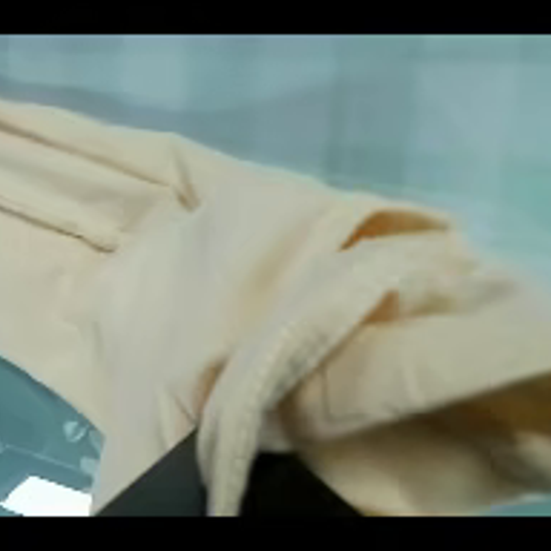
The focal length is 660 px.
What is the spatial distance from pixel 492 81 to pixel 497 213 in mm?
57

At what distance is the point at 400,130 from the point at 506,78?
48mm

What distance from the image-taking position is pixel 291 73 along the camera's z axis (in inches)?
12.99

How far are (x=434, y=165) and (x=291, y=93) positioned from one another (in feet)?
0.257

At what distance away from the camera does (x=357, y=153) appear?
32.4 cm

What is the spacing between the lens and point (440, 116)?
308 mm

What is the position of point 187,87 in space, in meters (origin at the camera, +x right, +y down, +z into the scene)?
(-0.046, -0.099, 0.351)

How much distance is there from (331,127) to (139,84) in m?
0.112

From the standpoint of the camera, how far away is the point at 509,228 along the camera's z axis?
1.000 feet

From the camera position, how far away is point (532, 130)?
29.6 cm

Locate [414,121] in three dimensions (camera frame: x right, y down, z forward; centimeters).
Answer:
(6.3, -7.0, 31.3)

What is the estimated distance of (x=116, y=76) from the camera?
36.5cm

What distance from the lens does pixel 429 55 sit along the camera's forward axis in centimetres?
30.7

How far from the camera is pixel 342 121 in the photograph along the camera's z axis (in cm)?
32.4

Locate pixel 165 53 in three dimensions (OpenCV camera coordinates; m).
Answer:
(-0.059, -0.118, 0.352)

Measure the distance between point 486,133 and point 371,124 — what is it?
0.051 metres

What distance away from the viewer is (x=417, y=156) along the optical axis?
31.4cm

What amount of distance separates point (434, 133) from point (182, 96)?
0.132 metres
